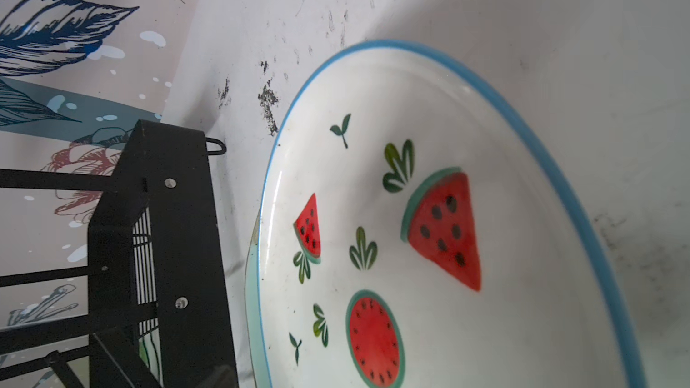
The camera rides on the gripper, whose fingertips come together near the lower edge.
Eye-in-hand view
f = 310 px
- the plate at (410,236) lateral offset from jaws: 11 mm right
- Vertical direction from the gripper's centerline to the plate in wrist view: Up
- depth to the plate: 141 mm
